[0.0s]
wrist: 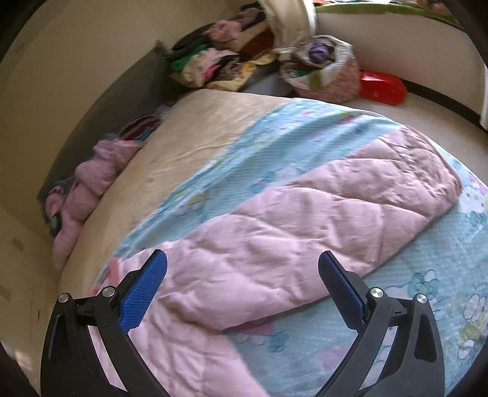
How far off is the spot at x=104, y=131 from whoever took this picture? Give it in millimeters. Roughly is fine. ~1310 mm
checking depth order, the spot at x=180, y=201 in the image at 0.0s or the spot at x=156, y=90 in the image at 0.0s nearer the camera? the spot at x=180, y=201 in the image at 0.0s
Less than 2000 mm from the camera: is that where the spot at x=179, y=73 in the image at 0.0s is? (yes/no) yes
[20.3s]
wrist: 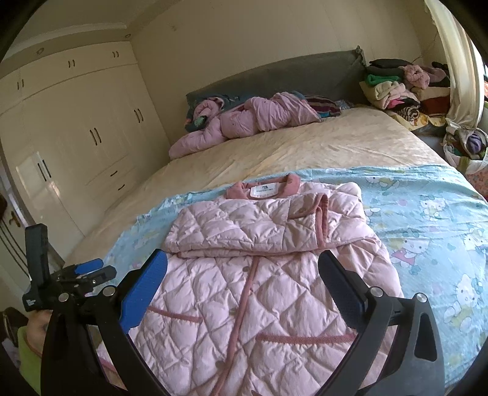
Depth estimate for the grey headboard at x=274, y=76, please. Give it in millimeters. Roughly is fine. ~1649 mm
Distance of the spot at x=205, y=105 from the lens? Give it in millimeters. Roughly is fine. ~1586 mm
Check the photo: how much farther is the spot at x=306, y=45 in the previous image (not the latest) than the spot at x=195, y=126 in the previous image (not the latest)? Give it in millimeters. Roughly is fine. ~206 mm
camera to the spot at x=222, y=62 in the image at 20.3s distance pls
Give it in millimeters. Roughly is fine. ~1824 mm
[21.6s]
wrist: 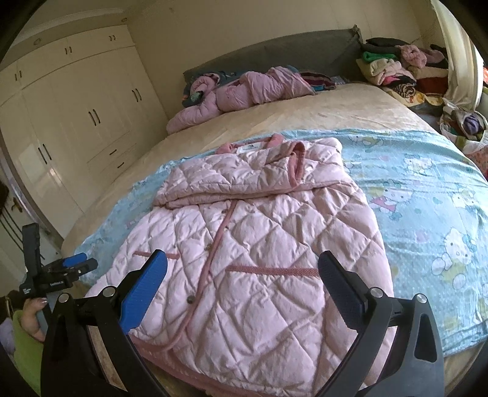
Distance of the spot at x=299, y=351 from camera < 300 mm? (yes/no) yes
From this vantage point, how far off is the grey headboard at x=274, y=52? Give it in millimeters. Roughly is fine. ~1493 mm
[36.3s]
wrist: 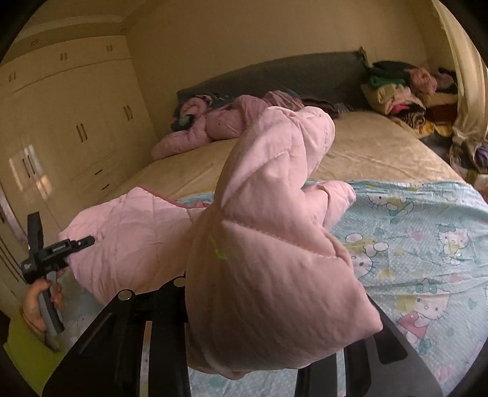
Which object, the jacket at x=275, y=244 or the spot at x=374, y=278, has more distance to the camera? the spot at x=374, y=278
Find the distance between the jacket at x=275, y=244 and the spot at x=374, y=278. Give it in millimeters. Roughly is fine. ~255 mm
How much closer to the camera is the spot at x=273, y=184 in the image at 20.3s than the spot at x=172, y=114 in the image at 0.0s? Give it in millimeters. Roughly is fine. 539 mm
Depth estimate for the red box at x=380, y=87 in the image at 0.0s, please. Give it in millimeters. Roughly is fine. ~804 mm
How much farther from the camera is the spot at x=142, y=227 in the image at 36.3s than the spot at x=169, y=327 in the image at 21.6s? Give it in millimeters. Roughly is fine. 69 mm
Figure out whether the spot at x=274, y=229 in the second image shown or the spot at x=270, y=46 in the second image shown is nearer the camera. the spot at x=274, y=229 in the second image shown
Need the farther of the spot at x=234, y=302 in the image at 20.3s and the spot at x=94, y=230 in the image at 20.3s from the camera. the spot at x=94, y=230 in the image at 20.3s
